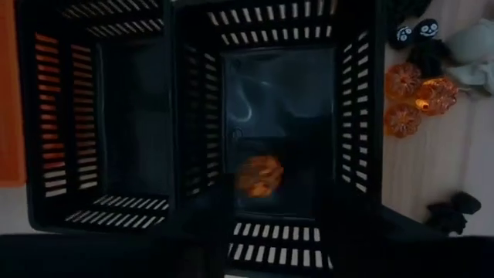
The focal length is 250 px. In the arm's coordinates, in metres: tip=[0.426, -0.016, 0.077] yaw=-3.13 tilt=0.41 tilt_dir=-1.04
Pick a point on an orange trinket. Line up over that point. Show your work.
Orange trinket: pixel (259, 174)
Going straight down, the gripper lands at: (285, 165)
Gap right in the picture ≈ -0.017 m
Gap up in the picture ≈ -0.005 m
Picture right, in the arm's axes = (cos(yaw), sin(yaw)) = (cos(-3.13), sin(-3.13)) = (-1.000, -0.012)
Picture up, in the arm's axes = (-sin(yaw), cos(yaw)) = (0.012, -1.000)
Move = gap right · picture right + gap up · picture up = -0.017 · (-1.000, -0.012) + (-0.005) · (0.012, -1.000) = (0.017, 0.005) m
Goal = tip + move = (0.426, -0.016) + (0.017, 0.005) = (0.443, -0.011) m
Distance to move = √(0.017² + 0.005²) = 0.018 m
Lined up before the move (within 0.02 m)? 0.018 < 0.02, so yes
